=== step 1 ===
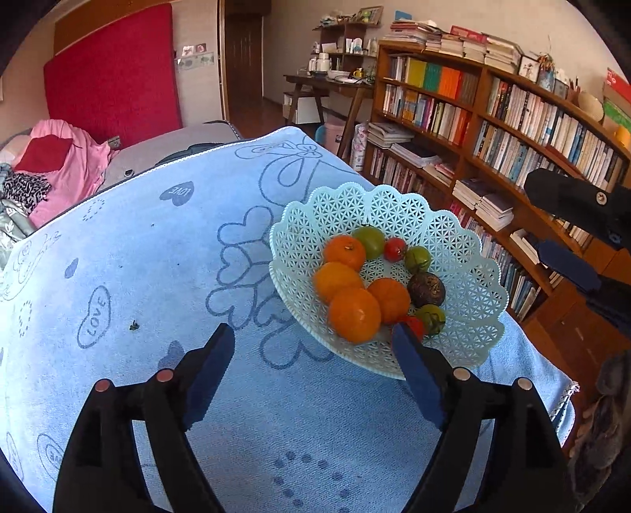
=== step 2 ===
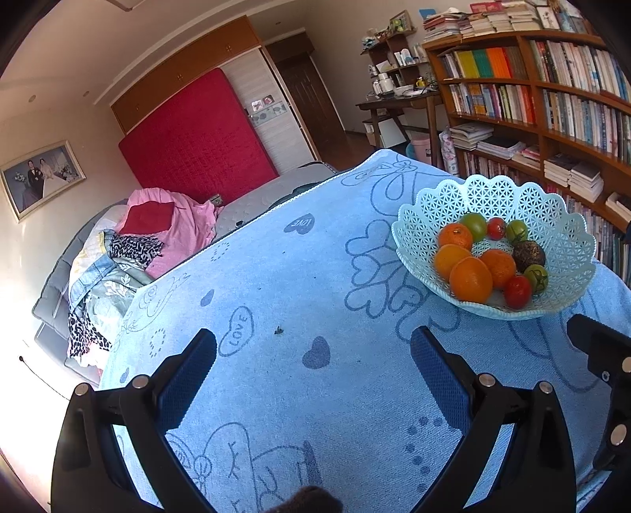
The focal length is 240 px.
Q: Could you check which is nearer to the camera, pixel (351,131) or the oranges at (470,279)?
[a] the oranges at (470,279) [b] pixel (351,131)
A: a
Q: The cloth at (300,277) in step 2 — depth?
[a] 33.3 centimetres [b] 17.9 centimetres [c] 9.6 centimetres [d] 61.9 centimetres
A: a
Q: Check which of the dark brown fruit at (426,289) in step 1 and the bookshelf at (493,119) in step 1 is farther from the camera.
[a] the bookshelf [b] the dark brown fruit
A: a
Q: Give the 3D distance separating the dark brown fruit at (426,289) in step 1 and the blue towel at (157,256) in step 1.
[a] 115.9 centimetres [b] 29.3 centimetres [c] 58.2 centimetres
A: b
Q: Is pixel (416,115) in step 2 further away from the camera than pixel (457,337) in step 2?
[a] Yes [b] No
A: a
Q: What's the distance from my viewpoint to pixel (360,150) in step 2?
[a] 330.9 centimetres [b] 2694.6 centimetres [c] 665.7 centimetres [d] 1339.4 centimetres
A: a
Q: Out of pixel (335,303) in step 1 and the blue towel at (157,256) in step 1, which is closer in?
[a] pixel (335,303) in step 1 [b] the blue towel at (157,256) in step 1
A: a
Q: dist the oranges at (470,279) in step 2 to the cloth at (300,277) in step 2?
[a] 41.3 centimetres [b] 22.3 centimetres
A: b
